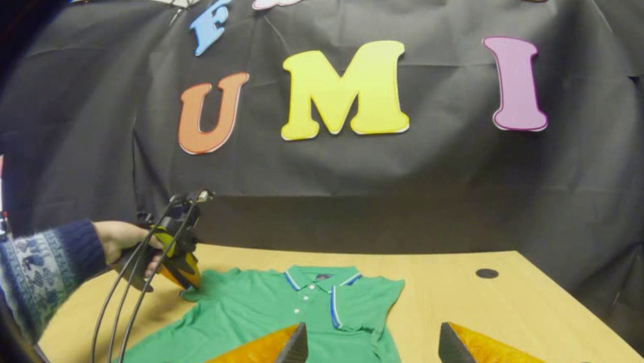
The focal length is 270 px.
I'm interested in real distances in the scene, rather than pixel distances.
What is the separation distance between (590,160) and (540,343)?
57.1cm

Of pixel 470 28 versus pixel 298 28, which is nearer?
pixel 470 28

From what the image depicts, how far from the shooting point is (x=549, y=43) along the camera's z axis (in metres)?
0.476

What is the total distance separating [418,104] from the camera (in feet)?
2.068

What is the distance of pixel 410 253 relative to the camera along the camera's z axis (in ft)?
2.139

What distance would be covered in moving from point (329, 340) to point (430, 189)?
46.4cm

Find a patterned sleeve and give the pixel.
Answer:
[37,276]

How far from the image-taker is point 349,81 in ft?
2.304

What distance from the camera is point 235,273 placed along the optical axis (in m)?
0.586

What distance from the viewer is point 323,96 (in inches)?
28.60

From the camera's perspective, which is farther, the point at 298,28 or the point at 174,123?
the point at 174,123

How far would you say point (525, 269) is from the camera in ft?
1.412

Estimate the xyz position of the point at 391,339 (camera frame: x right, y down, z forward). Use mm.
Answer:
(88, 249, 308)

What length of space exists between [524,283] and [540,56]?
69.2 cm

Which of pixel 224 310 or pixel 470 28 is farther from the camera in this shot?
pixel 470 28

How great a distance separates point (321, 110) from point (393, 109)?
0.649ft

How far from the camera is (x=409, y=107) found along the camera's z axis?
639 millimetres

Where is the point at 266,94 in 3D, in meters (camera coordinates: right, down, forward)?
(-0.180, -0.306, 0.793)
